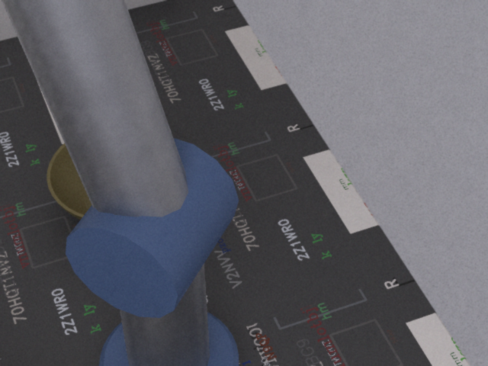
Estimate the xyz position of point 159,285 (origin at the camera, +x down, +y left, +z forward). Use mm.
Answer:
(65, 53, 652)

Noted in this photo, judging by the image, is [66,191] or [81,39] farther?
[66,191]

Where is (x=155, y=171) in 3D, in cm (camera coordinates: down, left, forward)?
(-0.7, 5.4, 63.1)

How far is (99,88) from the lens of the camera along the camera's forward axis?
58.3cm

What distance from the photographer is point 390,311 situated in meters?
0.873

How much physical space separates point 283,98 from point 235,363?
1.140ft

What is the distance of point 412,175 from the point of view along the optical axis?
229.3 centimetres

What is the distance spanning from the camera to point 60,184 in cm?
95.0

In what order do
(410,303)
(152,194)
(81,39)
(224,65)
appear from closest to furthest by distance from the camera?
(81,39) → (152,194) → (410,303) → (224,65)

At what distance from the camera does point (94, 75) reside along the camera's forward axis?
22.73 inches

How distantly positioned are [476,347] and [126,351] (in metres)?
1.301

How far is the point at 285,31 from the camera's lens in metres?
2.652

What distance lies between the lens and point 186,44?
112.2 cm

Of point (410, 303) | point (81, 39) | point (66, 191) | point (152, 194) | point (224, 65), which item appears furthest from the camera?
point (224, 65)

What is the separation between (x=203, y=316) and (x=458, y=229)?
1.515m

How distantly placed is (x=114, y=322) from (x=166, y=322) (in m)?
0.162

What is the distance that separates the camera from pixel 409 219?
220.3cm

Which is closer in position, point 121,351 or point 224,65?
point 121,351

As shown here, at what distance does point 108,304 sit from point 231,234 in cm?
13.0

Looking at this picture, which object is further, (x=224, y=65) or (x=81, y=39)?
(x=224, y=65)

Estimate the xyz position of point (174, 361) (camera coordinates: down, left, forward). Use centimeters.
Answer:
(13.0, 5.0, 75.3)

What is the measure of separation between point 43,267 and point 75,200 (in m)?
0.075

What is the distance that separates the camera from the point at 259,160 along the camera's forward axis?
99.9 cm
